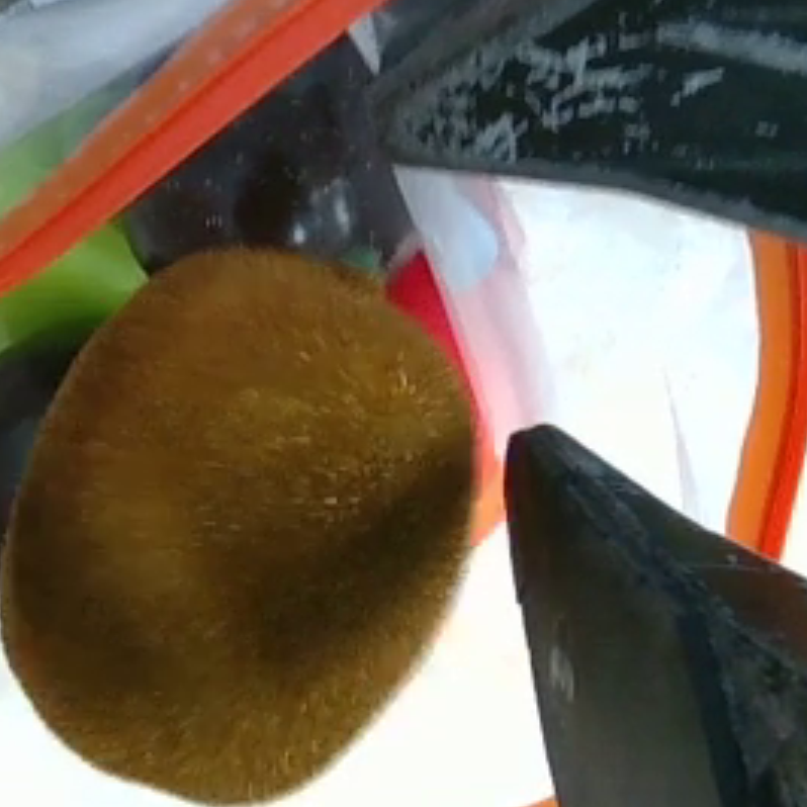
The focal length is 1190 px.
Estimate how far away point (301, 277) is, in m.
0.139
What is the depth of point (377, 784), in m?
0.350
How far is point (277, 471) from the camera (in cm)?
13.0
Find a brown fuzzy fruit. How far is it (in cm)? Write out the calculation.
Pixel: (238, 544)
Edge pixels: (153, 784), (332, 265)
Apparent size = sqrt((332 - 153)**2 + (784 - 265)**2) = 549 px
True size ~ 6.2 cm
Depth = focal length * true size / apparent size = 1190 * 6.2 / 549 = 13.4 cm
